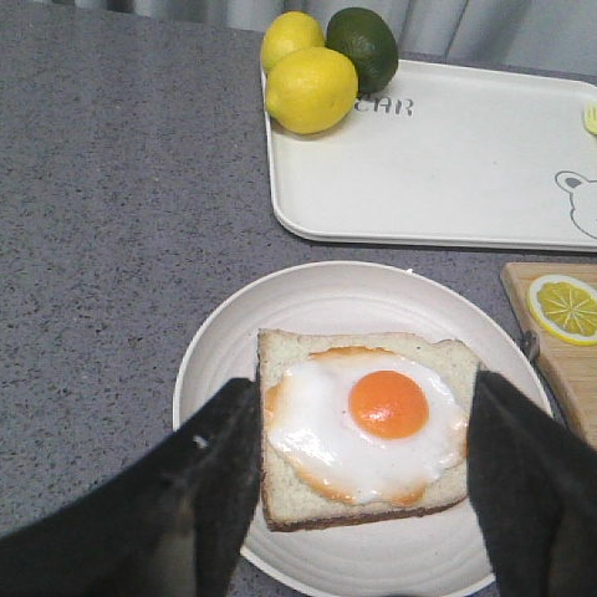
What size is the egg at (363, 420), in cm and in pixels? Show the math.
True size ≈ 8.9 cm
Edge pixels: (308, 357), (424, 489)
Size in pixels = √((424 − 308)² + (489 − 357)²) = 176 px
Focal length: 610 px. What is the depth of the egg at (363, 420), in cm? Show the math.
Distance = focal length × true size / size in pixels = 610 × 8.9 / 176 = 30.8 cm
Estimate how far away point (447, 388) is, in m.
0.336
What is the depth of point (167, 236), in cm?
40.5
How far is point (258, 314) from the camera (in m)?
0.359
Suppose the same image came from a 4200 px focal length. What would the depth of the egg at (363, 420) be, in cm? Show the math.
Distance = focal length × true size / size in pixels = 4200 × 8.9 / 176 = 212.4 cm
